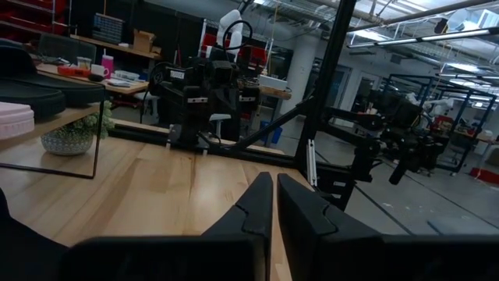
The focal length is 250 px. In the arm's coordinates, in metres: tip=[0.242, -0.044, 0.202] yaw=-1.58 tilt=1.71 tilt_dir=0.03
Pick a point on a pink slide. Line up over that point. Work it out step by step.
Pink slide: pixel (16, 113)
Where the gripper would land: below the picture
Error right in the picture ≈ -0.218 m
Error up in the picture ≈ 0.118 m
Picture right, in the arm's axes = (cos(yaw), sin(yaw)) = (cos(-1.58), sin(-1.58)) = (-0.009, -1.000)
Picture up, in the arm's axes = (-sin(yaw), cos(yaw)) = (1.000, -0.009)
Move = error right · picture right + error up · picture up = -0.218 · (-0.009, -1.000) + 0.118 · (1.000, -0.009) = (0.120, 0.217) m
Target = tip + move = (0.242, -0.044) + (0.120, 0.217) = (0.362, 0.173) m
Distance to move = √(0.120² + 0.217²) = 0.248 m
Already lined up (within 0.02 m)? 0.248 ≥ 0.02, so no
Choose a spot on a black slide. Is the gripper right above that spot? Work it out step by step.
Black slide: pixel (45, 100)
Where the gripper would land: below the picture
Error right in the picture ≈ -0.253 m
Error up in the picture ≈ 0.192 m
Picture right, in the arm's axes = (cos(yaw), sin(yaw)) = (cos(-1.58), sin(-1.58)) = (-0.009, -1.000)
Picture up, in the arm's axes = (-sin(yaw), cos(yaw)) = (1.000, -0.009)
Move = error right · picture right + error up · picture up = -0.253 · (-0.009, -1.000) + 0.192 · (1.000, -0.009) = (0.194, 0.251) m
Target = tip + move = (0.242, -0.044) + (0.194, 0.251) = (0.436, 0.207) m
Distance to move = √(0.194² + 0.251²) = 0.317 m
Lined up (within 0.02 m)? 0.317 ≥ 0.02, so no
